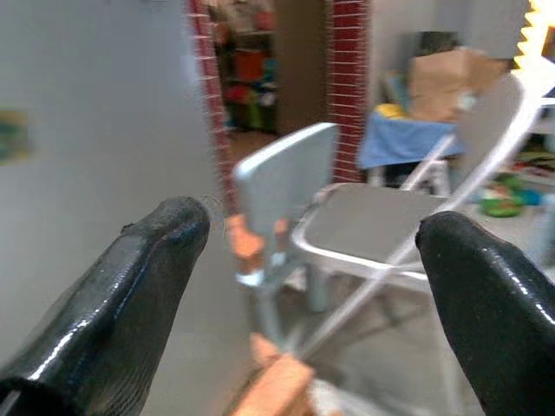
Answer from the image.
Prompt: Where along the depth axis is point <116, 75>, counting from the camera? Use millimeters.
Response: 364 mm.

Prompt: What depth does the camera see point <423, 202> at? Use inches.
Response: 35.6 in.

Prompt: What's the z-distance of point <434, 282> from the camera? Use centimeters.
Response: 9.6 cm.

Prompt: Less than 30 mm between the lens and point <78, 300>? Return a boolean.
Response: False

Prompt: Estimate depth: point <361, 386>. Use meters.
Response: 0.880 m.

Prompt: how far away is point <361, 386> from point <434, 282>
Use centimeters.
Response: 91.3 cm.

